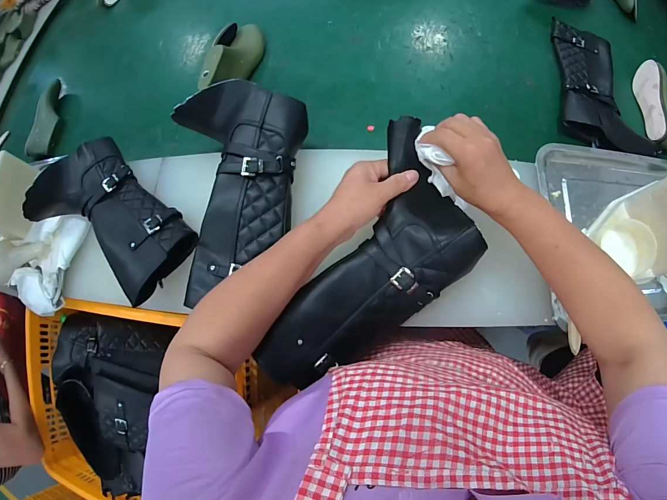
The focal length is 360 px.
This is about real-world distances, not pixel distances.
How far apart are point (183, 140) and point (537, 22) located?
0.777 metres

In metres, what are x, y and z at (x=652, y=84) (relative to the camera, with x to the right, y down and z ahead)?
(0.637, -0.375, 0.469)

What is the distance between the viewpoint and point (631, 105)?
529 millimetres

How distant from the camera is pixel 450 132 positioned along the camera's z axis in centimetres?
35.1

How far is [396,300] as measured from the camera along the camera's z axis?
42.4 cm

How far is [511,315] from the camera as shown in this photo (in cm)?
44.4

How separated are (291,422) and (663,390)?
32.5 centimetres

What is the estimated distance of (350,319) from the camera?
412mm

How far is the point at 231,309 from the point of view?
341 mm

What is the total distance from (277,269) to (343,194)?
107 mm

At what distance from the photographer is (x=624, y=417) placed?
204 mm

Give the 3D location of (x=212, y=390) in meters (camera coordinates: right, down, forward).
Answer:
(-0.109, 0.114, 0.278)

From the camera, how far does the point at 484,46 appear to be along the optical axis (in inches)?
22.96

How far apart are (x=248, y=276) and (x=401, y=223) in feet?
0.591

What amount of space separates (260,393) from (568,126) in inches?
29.78

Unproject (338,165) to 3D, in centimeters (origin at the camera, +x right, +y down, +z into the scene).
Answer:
(0.4, -12.1, 51.5)

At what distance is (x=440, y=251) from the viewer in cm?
39.1

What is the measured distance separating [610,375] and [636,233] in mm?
248
